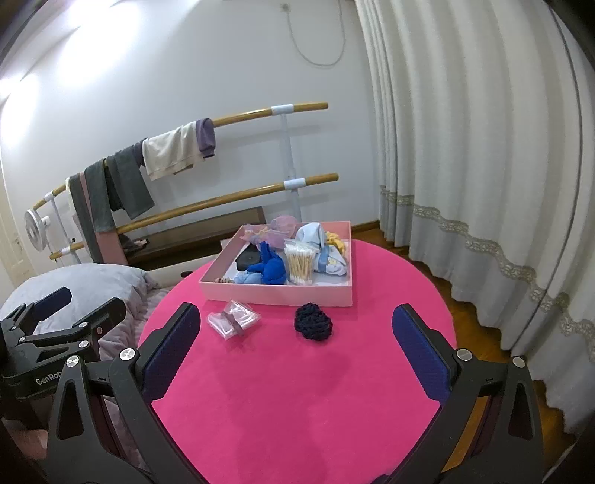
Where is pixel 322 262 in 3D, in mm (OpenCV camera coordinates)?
(52, 42, 432)

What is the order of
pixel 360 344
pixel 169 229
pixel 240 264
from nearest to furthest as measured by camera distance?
1. pixel 360 344
2. pixel 240 264
3. pixel 169 229

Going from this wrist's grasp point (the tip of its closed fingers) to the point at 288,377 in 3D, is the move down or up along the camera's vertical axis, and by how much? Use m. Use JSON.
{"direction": "down", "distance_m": 0.148}

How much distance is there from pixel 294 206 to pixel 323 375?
4.275 feet

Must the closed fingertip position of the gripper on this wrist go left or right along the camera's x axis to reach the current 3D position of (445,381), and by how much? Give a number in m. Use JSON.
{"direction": "right", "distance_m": 0.050}

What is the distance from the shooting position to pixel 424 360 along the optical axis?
71 mm

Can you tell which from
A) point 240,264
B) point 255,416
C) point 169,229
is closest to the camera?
point 255,416

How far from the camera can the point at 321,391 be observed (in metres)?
0.246

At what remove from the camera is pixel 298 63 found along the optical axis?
1.235 m

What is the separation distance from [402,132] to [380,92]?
0.361 meters

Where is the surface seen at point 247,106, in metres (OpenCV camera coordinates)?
(-0.317, -0.889, 1.319)

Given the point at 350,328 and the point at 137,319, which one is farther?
the point at 137,319

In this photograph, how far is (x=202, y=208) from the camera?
4.223ft

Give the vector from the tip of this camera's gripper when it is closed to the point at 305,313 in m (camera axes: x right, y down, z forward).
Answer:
(0.014, 0.076, 0.214)

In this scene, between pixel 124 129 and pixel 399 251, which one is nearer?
pixel 124 129

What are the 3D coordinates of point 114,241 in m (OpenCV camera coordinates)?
(-1.194, 0.003, 1.175)

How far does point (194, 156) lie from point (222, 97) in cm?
48.0

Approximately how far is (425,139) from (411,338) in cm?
133.4

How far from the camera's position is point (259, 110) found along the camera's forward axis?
1.178m

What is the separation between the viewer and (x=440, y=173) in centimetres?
104.9

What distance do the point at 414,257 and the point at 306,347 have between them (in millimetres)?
1412

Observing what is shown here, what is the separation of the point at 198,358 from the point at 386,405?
281 mm

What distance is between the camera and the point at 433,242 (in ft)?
4.124

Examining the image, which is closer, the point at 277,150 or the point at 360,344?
the point at 360,344

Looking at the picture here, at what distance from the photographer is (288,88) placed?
4.323ft

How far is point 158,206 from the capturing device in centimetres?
148.8

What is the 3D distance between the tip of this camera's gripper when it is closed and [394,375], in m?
0.223
